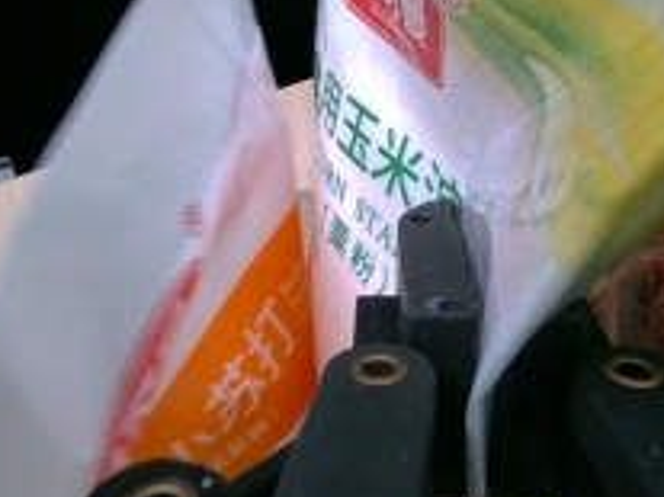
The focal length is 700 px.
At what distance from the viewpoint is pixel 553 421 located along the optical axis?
79mm

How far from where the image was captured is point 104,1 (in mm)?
738

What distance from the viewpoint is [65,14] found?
2.420ft

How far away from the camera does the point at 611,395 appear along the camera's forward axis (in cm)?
6.6

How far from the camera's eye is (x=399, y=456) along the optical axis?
6.0 centimetres

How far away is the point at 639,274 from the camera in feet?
0.709

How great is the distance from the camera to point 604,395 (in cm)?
6.6

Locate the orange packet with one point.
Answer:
[210,347]

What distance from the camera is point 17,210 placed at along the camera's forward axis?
35.2cm

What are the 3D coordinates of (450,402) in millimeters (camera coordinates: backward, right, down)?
(-81, 14, 18)

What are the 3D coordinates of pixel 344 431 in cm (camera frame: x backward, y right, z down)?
(-6.4, 0.1, 1.6)
